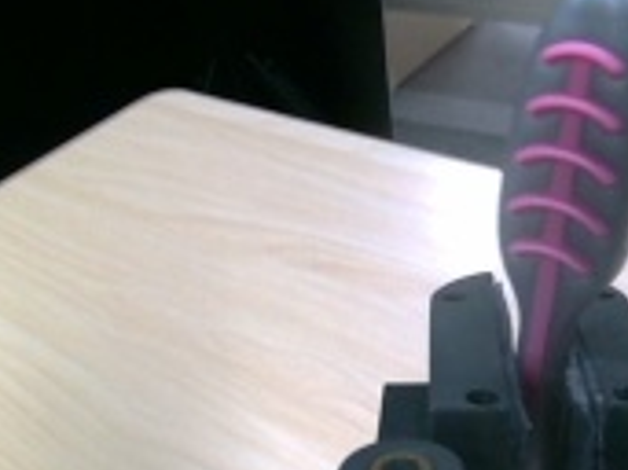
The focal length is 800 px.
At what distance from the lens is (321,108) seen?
1.521 metres

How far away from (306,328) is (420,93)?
1.672 m

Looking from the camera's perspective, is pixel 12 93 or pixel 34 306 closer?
pixel 34 306

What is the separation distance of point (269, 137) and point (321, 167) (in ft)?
0.202

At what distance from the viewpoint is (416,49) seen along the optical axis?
2.044 m

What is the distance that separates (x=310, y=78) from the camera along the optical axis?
4.874 feet

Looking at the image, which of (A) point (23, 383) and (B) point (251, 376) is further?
(A) point (23, 383)

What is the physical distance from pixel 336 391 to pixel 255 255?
119 mm

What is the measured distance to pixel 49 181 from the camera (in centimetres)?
56.8

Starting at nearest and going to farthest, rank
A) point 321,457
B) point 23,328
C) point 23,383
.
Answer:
1. point 321,457
2. point 23,383
3. point 23,328

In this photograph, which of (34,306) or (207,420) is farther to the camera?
(34,306)

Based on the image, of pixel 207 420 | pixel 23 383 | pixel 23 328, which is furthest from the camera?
pixel 23 328

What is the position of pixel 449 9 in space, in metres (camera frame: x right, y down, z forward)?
(0.289, -0.473, 1.684)

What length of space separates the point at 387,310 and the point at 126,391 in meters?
0.126

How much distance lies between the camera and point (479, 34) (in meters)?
2.168

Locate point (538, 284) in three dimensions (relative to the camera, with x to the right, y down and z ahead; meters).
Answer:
(0.025, 0.005, 0.086)

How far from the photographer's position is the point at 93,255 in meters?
0.484

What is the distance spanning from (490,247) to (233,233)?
0.493ft

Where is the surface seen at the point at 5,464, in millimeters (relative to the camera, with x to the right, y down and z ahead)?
(-131, 100, 365)

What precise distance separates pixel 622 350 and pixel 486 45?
2.131m

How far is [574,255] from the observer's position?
0.083 m

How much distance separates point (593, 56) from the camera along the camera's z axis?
7.7cm

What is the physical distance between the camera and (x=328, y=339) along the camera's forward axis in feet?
1.236
